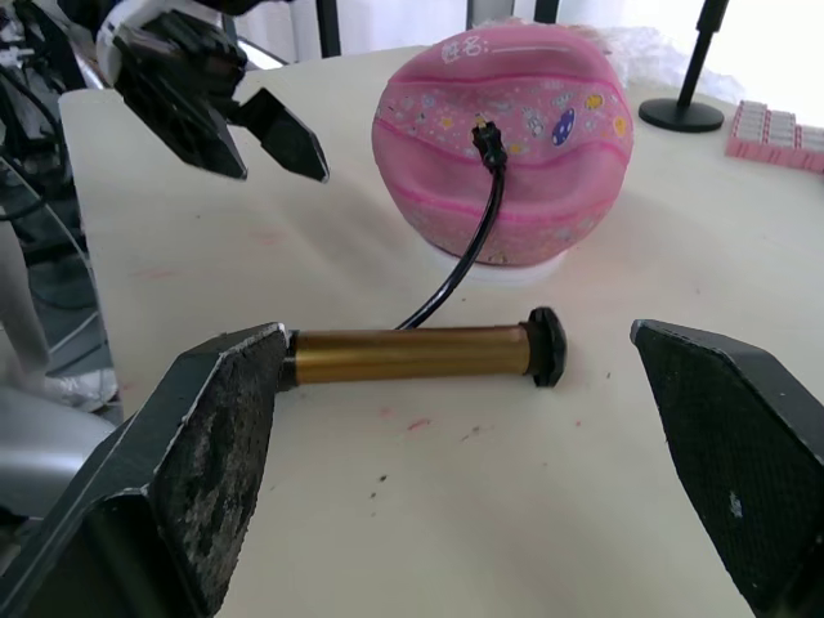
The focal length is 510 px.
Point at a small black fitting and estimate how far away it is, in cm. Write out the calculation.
Pixel: (545, 331)
Endpoints: (540, 308), (549, 386)
Size in pixels = √((549 − 540)² + (386 − 308)²) = 79 px
Physical size ≈ 4.5 cm
Depth = focal length × physical size ÷ size in pixels = 510 × 4.5 ÷ 79 = 29.1 cm
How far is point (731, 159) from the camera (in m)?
0.538
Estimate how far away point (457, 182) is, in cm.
34.0
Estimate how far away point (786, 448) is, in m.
0.062
